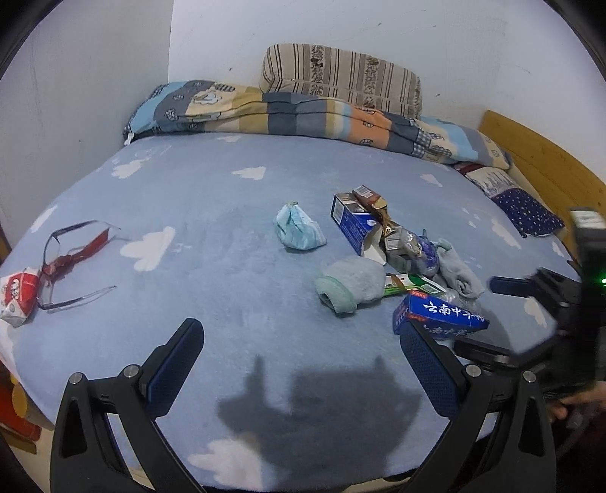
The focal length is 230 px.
Is it false that the long blue box @ (441,316) sits left of the photo's centre?
=> yes
With col = 1 - int(2 * x / width), which index would the long blue box @ (441,316) get, column 0 or column 1?
=> column 0
